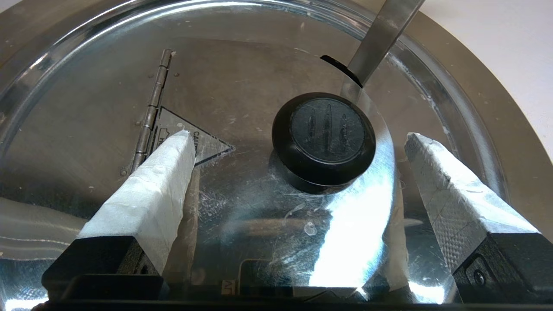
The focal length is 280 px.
object width the black knob at (324, 140): 4.3 centimeters
farther from camera (the black knob at (324, 140) vs the ladle handle at (380, 39)): The ladle handle
